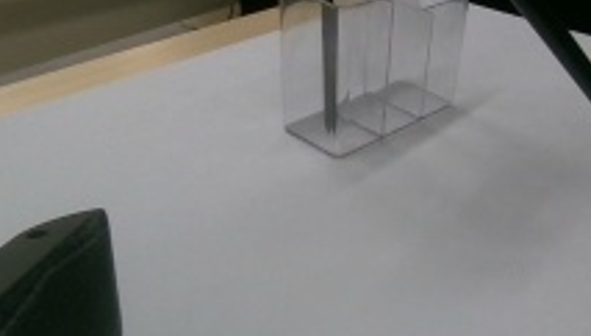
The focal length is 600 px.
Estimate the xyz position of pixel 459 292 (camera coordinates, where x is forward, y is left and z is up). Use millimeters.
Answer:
(287, -80, -61)

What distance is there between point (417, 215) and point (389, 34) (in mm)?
115

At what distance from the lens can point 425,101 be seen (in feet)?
1.410

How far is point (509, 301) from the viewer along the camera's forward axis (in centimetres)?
28.2

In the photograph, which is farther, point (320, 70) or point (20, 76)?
point (20, 76)

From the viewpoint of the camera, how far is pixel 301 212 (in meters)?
0.345

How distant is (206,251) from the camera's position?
0.317 meters

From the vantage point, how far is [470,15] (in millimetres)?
640

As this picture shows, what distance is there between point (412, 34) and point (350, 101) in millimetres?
61

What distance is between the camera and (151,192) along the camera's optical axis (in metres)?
0.362

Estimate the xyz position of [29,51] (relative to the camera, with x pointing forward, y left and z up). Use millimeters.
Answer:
(1555, 657, 288)

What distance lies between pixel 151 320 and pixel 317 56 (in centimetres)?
18.3

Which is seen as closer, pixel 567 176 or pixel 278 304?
pixel 278 304

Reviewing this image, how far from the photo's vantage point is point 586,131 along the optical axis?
42.2 centimetres

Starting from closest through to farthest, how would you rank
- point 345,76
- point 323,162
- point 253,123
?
point 345,76 → point 323,162 → point 253,123

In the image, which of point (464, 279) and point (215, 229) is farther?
point (215, 229)

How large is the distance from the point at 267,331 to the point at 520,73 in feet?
1.157

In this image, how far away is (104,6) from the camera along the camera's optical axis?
5.390 feet

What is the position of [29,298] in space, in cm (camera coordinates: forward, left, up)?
(7.1, 3.0, -1.5)

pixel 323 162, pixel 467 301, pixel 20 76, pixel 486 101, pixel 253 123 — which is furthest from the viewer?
pixel 20 76

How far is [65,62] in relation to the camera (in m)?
1.625

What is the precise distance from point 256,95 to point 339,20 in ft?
0.466

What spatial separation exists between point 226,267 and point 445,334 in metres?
0.113
